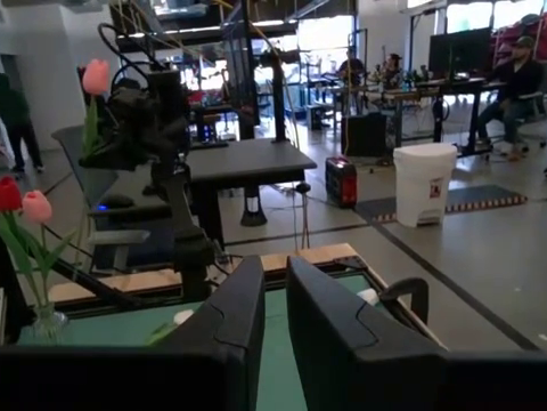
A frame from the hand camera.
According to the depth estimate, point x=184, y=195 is 76.5 cm from the camera.
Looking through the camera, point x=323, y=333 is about 7.4 cm away.
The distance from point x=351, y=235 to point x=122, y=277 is 238.1 cm.
